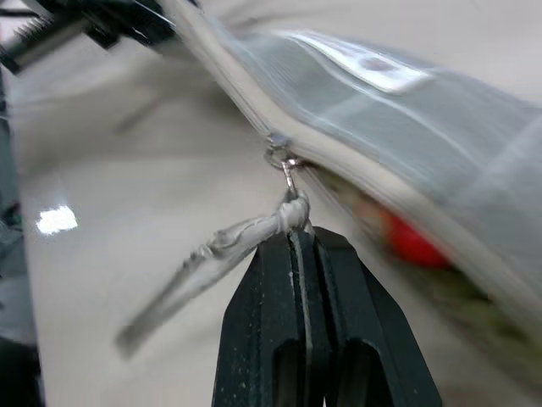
- the surface at column 273, row 136 observed depth: 101 mm
- the surface at column 257, row 120 observed depth: 107 mm
- the surface at column 194, row 204 observed depth: 167 mm
- the surface at column 251, row 306 observed depth: 66 mm
- the surface at column 46, row 13 observed depth: 158 mm
- the surface at column 307, row 273 observed depth: 72 mm
- lens-to-surface at column 31, row 108 distance: 252 mm
